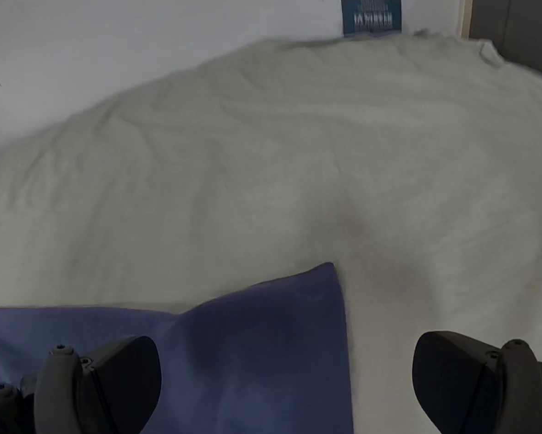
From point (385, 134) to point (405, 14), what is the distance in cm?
60.2

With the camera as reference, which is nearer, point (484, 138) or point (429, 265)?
point (429, 265)

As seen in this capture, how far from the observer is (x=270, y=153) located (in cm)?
26.7

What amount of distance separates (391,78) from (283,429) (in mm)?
431

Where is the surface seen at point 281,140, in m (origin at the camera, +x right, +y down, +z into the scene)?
(0.011, -0.083, 0.276)

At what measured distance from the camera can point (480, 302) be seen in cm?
13.2

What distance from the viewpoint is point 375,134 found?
25.3cm

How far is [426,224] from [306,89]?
266mm

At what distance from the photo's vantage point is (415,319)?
140 millimetres

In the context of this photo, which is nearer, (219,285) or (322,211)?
(219,285)

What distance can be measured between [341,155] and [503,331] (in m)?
0.205

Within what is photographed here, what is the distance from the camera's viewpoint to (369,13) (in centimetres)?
52.9

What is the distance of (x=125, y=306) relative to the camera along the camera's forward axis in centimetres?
18.9

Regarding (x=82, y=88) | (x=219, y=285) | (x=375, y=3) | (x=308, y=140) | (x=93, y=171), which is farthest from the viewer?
(x=82, y=88)

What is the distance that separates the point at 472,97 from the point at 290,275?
1.147 ft

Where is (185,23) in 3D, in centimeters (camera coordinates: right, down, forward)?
(-23.5, -50.9, 54.6)

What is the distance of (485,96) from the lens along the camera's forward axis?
0.858 feet

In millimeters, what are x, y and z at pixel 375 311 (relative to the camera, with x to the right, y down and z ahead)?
(65, 60, 151)

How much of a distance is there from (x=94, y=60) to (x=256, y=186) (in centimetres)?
76.4

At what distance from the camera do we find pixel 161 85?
532 mm

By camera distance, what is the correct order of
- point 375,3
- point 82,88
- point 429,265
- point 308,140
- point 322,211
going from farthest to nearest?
point 82,88 → point 375,3 → point 308,140 → point 322,211 → point 429,265

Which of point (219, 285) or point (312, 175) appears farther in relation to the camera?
point (312, 175)

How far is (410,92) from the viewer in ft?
0.973
